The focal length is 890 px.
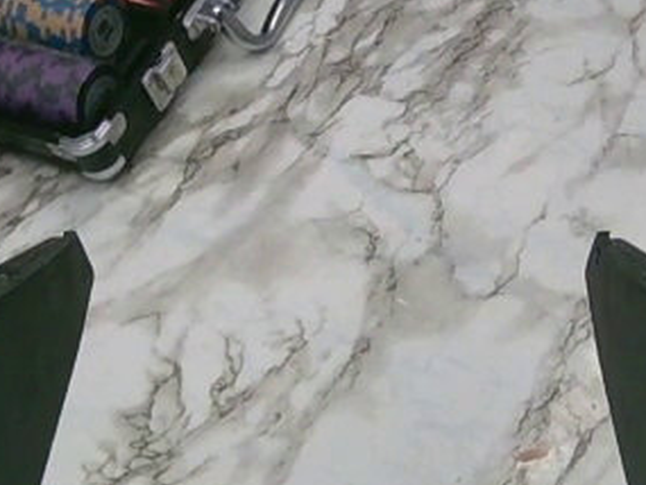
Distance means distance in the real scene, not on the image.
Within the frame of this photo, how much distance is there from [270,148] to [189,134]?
4.6cm

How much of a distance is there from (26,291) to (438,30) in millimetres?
375

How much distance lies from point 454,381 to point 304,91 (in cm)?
17.6

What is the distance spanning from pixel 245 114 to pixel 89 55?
88mm

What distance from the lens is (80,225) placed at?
0.44 metres

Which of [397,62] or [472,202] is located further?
[397,62]

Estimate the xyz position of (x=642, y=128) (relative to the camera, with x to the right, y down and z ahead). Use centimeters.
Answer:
(15.2, -5.4, 41.1)

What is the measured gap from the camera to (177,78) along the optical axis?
0.46 metres

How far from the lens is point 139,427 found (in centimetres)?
38.1

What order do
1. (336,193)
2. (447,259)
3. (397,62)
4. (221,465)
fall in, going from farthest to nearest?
(397,62) > (336,193) > (447,259) > (221,465)

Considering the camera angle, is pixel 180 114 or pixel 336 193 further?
pixel 180 114

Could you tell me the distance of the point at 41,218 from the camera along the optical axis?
0.45m

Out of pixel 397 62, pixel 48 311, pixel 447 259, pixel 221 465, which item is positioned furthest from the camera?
pixel 397 62

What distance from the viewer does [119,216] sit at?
1.440 feet

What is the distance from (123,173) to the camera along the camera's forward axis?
1.483ft

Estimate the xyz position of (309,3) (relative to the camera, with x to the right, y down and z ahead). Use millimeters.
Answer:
(-8, -136, 495)

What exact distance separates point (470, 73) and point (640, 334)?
1.115 feet

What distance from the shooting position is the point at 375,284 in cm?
39.5

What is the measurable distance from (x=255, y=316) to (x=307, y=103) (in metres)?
0.12

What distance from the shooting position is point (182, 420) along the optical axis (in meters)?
0.38

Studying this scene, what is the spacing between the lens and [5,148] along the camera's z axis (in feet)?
1.56

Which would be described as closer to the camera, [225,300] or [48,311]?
[48,311]

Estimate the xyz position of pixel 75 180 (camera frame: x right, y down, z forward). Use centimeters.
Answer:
(-12.5, -3.2, 45.6)
